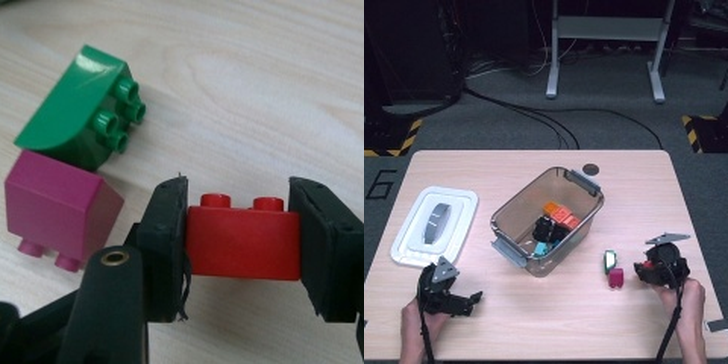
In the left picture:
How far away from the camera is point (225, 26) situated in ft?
0.558

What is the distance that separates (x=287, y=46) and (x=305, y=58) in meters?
0.011

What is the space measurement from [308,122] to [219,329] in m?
0.099

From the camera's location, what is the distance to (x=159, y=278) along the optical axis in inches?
2.98

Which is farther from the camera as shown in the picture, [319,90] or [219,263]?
[319,90]

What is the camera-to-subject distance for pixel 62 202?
0.114 metres

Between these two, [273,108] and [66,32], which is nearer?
[273,108]

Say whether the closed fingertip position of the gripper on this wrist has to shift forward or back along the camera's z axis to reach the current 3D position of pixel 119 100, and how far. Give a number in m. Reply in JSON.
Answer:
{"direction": "forward", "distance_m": 0.024}

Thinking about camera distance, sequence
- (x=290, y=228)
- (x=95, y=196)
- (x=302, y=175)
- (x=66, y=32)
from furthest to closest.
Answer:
1. (x=66, y=32)
2. (x=302, y=175)
3. (x=95, y=196)
4. (x=290, y=228)

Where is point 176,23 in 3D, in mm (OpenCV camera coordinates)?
(-2, -83, 173)

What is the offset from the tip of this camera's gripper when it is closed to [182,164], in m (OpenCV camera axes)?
(-0.018, -0.014, 0.038)

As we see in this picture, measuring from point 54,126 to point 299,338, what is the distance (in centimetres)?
12.2

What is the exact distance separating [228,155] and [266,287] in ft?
0.193

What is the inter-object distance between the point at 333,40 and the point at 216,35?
60 millimetres

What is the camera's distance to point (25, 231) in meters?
0.126

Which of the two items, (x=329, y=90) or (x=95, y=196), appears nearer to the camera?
(x=95, y=196)

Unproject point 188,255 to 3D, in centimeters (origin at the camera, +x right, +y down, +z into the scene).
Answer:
(0.2, 2.0, 9.0)

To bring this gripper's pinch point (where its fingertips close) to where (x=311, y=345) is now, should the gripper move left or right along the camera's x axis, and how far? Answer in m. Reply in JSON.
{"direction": "right", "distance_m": 0.031}

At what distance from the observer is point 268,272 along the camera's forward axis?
3.46 inches

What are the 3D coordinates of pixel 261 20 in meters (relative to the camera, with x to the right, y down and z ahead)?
(0.042, -0.085, 0.170)

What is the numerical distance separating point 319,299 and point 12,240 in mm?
124

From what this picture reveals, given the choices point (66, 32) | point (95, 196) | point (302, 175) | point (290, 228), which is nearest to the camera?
point (290, 228)

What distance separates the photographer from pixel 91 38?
0.174 m

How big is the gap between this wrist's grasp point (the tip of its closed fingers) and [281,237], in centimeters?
2.6

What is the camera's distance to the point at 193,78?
0.532 ft

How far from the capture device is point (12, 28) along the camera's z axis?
180mm

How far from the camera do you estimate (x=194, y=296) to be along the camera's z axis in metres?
0.131
